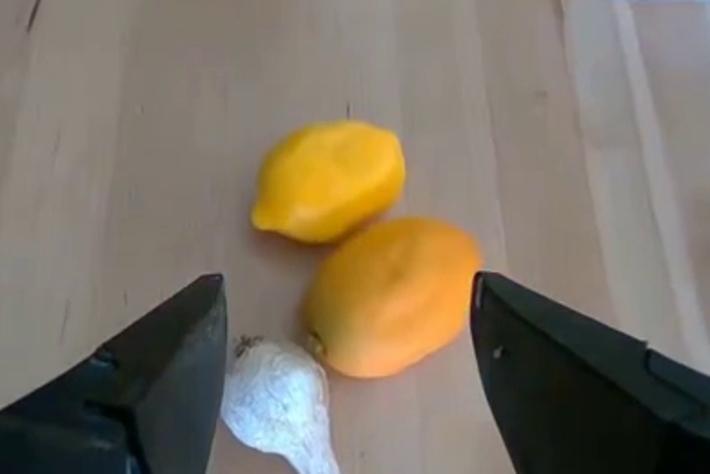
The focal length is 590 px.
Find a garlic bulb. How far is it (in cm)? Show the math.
Position in the image: (280, 407)
Endpoints: (258, 450), (323, 369)
Size in pixels = √((323 - 258)² + (450 - 369)²) = 104 px
Physical size ≈ 3.7 cm
Distance = focal length · physical size / size in pixels = 590 · 3.7 / 104 = 21.0 cm
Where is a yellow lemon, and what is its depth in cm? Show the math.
Position in the image: (327, 180)
Endpoints: (260, 166), (398, 196)
Size in pixels = √((398 - 260)² + (196 - 166)²) = 141 px
Physical size ≈ 6.0 cm
Distance = focal length · physical size / size in pixels = 590 · 6.0 / 141 = 25.1 cm
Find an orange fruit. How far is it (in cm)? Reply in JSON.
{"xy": [394, 293], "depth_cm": 21.3}
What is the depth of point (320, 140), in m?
0.243
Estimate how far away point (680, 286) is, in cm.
28.0
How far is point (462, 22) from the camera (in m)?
0.325
